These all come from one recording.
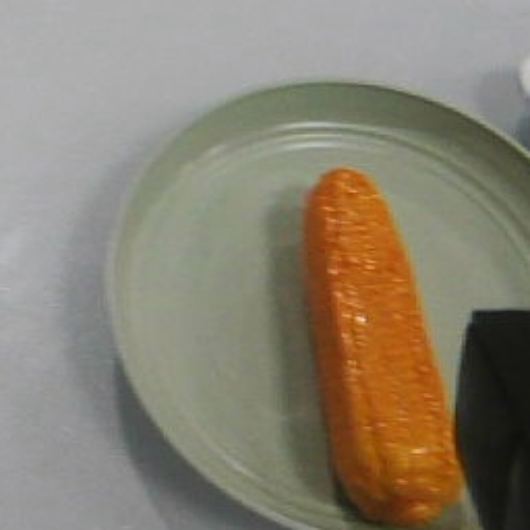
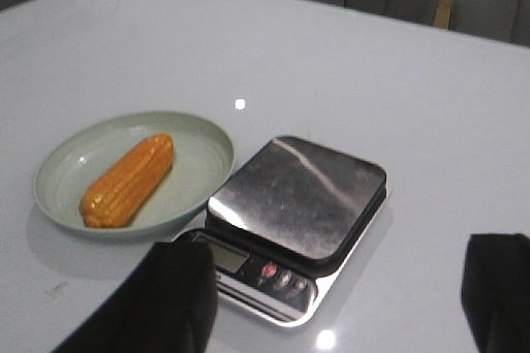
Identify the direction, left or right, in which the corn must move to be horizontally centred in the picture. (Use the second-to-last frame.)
left
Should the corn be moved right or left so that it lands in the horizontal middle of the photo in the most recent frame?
right
